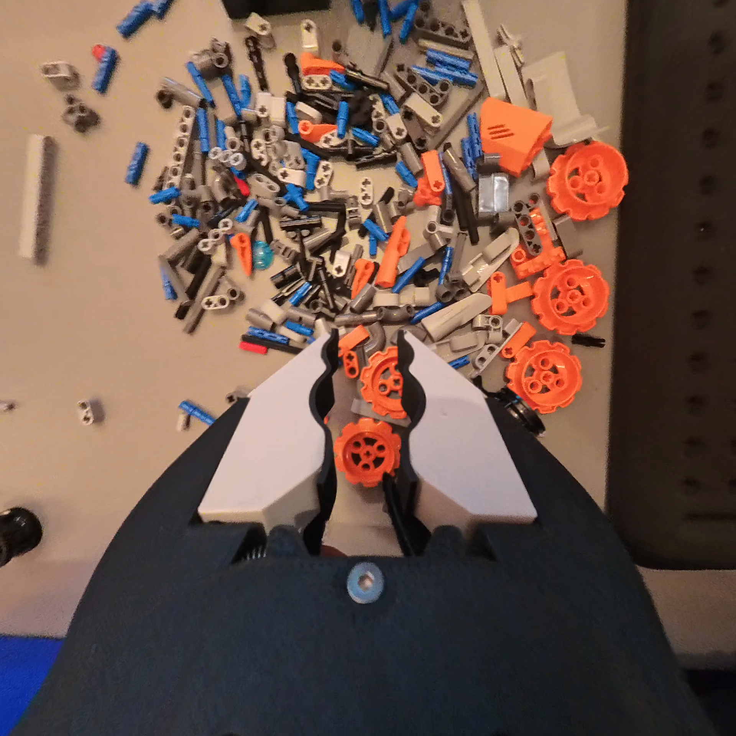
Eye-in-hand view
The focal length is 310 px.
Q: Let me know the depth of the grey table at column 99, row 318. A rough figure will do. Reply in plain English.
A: 7 inches.
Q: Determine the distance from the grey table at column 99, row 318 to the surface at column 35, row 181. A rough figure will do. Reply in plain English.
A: Looks like 3 inches.
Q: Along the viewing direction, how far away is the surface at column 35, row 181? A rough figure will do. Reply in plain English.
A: It's 7 inches away.
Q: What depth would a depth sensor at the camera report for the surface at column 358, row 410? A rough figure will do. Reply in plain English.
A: 7 inches.
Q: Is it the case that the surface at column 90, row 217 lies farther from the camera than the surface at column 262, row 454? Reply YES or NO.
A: YES.
